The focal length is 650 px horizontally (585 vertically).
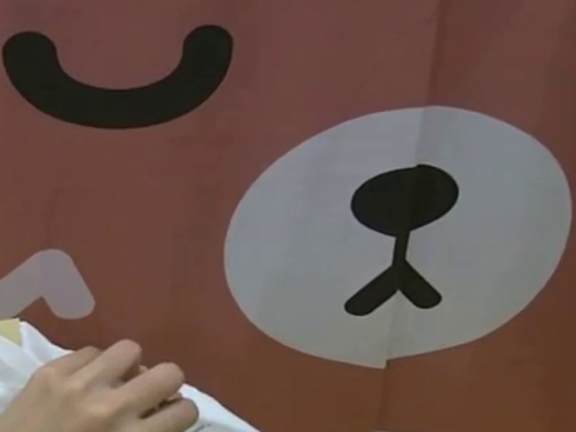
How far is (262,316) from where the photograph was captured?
641 mm

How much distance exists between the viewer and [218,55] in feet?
1.803

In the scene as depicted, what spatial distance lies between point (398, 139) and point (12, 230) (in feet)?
1.151

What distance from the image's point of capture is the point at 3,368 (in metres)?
0.389

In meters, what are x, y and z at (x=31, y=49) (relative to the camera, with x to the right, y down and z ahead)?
(-0.199, -0.148, 0.499)

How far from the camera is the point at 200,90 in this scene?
21.87 inches

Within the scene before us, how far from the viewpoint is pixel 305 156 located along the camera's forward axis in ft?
1.986

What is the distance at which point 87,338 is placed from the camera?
0.599 metres

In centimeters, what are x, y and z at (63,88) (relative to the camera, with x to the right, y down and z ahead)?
(-18.0, -11.7, 51.7)

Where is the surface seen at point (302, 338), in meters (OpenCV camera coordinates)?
(0.014, 0.134, 0.658)

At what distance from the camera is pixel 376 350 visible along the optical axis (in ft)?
2.246

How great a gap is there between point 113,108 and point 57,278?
7.01 inches

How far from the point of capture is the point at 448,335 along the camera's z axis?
70.3 centimetres

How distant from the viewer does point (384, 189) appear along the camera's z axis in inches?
25.01

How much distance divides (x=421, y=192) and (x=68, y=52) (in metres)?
0.343
